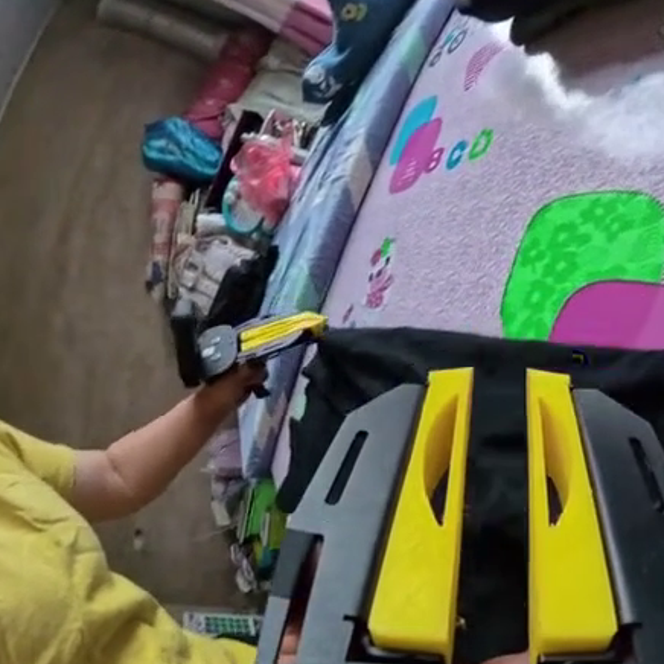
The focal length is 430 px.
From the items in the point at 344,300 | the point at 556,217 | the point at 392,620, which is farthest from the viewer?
the point at 344,300

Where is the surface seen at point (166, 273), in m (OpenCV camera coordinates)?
(-0.938, -0.331, 2.420)

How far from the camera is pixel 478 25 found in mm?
577

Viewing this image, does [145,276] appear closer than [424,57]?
No

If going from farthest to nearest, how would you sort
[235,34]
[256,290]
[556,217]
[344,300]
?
1. [235,34]
2. [256,290]
3. [344,300]
4. [556,217]

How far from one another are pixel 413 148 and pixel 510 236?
1.203ft

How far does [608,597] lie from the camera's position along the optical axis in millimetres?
49

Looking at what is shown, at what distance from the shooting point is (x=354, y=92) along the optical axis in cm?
104.9

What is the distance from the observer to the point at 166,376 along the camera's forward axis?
277.2 centimetres

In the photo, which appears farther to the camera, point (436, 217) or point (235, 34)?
point (235, 34)

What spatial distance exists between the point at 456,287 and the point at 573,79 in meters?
0.223

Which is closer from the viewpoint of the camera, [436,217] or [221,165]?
[436,217]

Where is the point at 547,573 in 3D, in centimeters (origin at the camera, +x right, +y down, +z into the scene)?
(3.3, 4.0, 5.7)

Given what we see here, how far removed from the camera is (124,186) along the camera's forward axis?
2564 millimetres

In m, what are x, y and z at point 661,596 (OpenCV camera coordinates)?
(0.049, 0.042, 0.045)

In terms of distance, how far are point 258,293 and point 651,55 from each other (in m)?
1.151

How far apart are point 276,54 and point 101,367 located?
2.067 meters

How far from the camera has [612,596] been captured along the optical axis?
0.049 meters

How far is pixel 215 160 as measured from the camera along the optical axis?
2263mm

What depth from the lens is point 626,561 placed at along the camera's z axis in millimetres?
52

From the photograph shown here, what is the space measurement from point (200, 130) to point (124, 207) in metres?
0.710

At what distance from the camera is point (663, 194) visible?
19.5cm

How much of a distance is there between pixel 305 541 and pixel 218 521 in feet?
10.580
